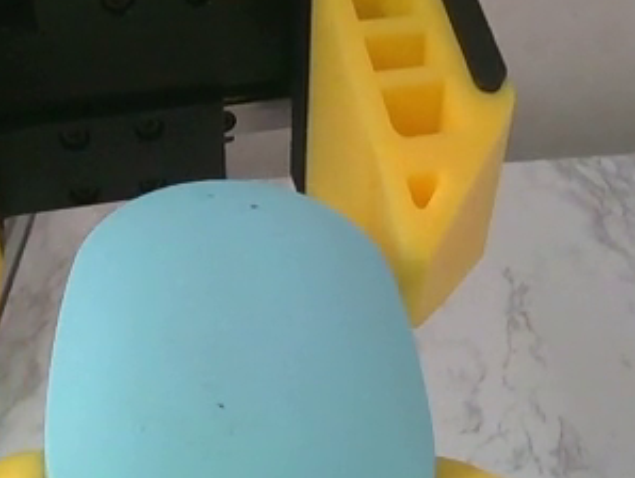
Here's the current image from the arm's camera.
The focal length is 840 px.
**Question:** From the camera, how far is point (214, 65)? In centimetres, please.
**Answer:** 17.2

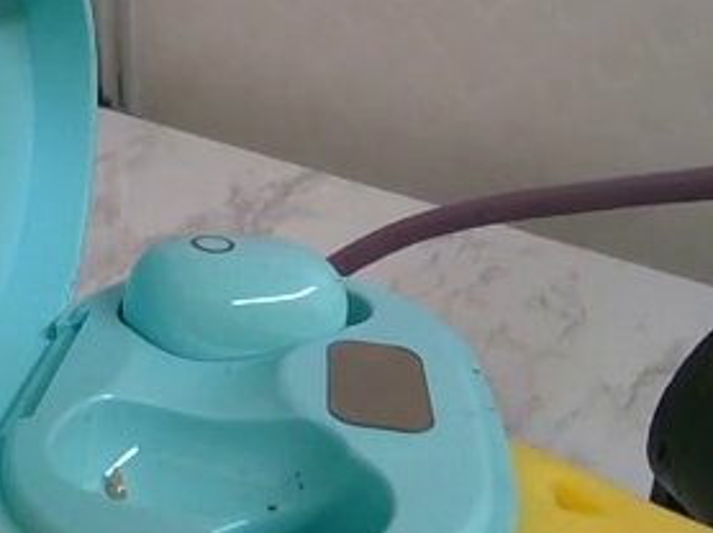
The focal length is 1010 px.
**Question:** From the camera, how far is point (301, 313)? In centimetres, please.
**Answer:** 9.1

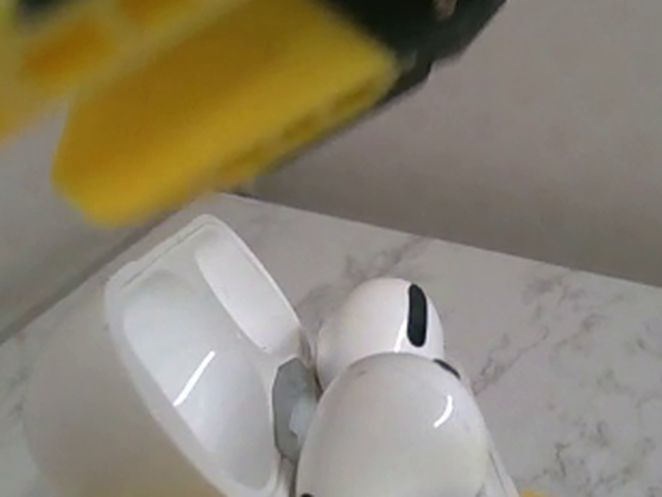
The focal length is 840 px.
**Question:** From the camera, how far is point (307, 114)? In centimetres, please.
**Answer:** 14.5

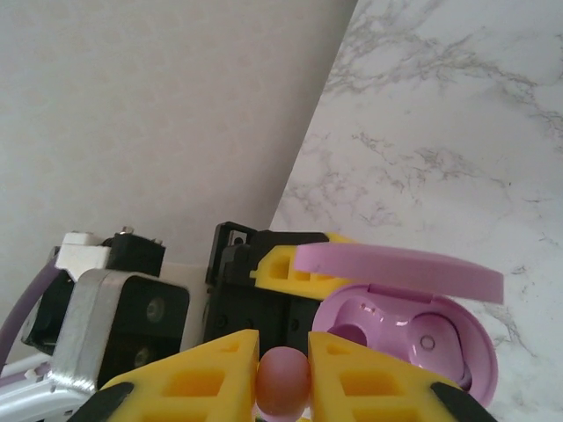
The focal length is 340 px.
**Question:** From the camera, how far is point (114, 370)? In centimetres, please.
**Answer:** 11.5

